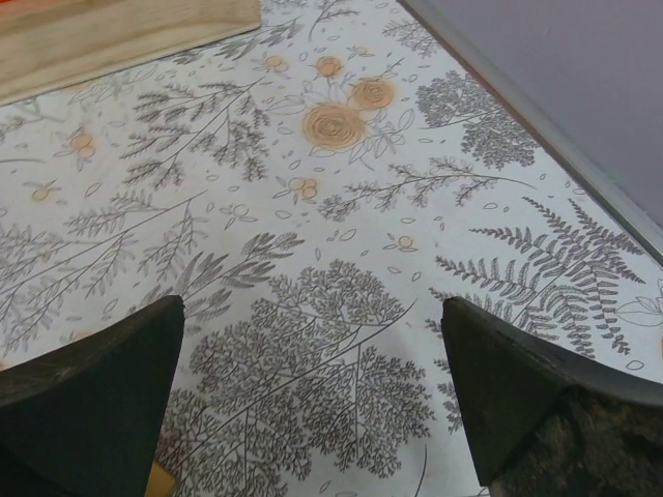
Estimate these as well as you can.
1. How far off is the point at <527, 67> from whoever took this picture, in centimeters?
about 33.1 centimeters
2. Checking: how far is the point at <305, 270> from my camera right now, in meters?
about 0.238 meters
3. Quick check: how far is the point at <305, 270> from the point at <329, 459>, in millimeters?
about 93 millimeters
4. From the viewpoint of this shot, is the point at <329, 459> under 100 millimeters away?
no
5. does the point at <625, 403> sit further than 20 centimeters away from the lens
no
